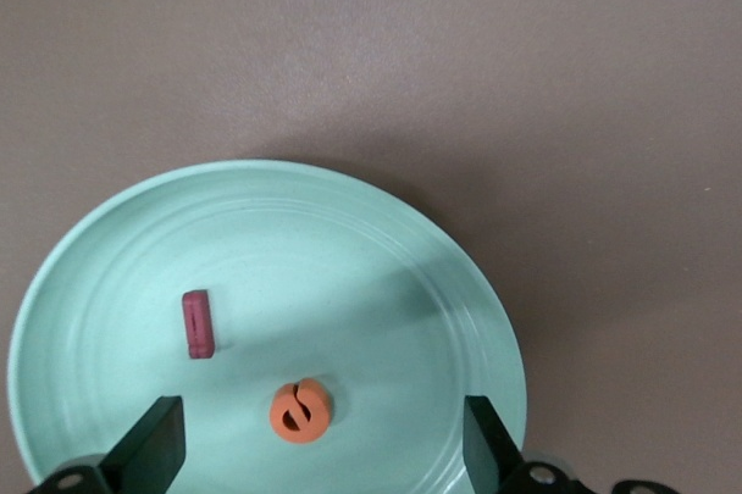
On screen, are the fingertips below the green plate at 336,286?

yes

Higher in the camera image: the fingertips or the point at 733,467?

the fingertips

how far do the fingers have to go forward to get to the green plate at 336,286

0.029 metres

